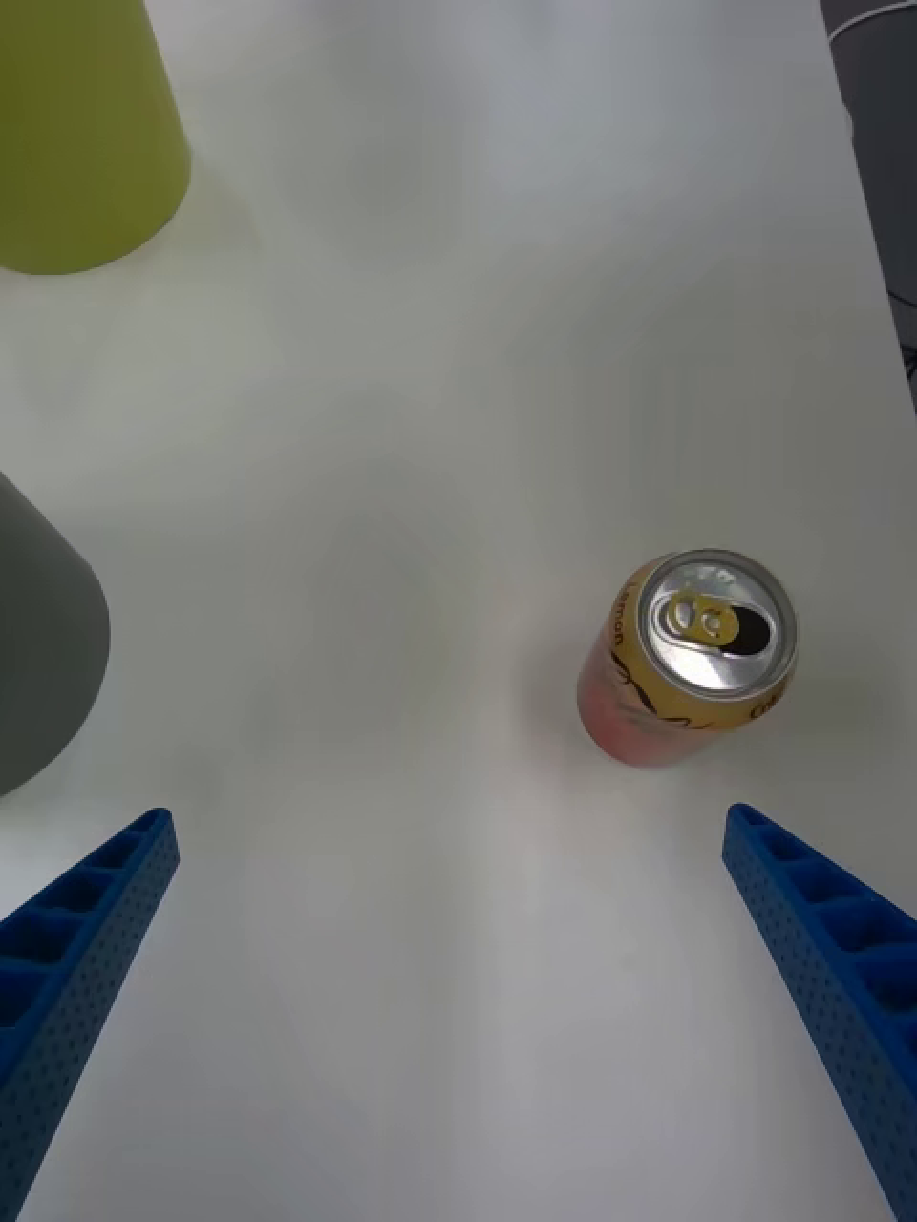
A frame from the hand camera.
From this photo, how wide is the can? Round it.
Approximately 0.06 m.
